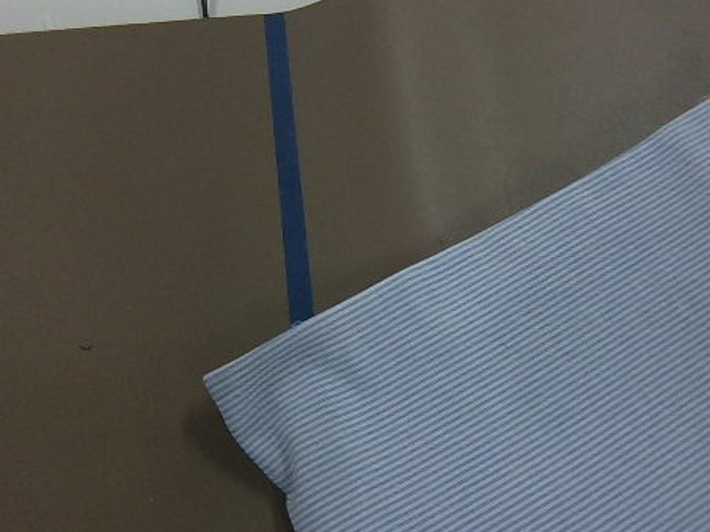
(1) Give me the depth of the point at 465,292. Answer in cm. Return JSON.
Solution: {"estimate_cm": 28.0}
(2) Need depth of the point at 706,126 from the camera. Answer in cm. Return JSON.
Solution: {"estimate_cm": 30.4}
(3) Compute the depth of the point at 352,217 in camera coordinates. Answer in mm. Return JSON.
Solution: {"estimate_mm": 315}
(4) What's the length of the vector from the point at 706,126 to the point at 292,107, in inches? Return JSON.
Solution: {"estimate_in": 7.2}
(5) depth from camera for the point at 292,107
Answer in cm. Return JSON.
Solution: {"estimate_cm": 33.8}
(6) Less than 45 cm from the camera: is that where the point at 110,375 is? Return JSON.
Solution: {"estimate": true}
